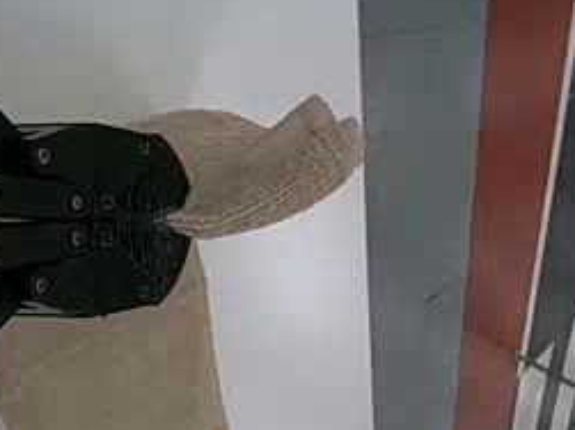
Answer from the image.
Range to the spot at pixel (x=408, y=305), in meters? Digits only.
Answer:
2.25
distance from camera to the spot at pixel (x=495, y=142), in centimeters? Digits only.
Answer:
231
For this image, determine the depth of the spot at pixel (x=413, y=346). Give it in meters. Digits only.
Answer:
2.39
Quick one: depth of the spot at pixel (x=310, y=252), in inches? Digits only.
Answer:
22
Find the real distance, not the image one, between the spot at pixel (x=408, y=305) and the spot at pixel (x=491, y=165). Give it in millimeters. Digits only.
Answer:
808
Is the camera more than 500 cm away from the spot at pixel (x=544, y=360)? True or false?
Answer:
False.
